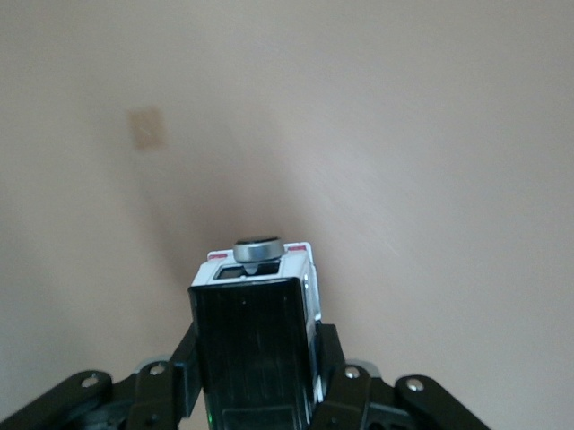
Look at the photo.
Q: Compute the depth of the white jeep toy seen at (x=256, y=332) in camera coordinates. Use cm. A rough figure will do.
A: ~13 centimeters
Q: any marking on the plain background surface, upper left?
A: a faint tan square patch
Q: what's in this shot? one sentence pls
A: A black gripper is holding a boxy white and black object with a round silver piece on its end, above a pale surface.
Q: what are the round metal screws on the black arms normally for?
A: fastening parts together
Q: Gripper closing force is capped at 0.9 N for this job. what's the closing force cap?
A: 0.9 N
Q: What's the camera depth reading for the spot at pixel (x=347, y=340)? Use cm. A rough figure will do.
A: ~25 centimeters
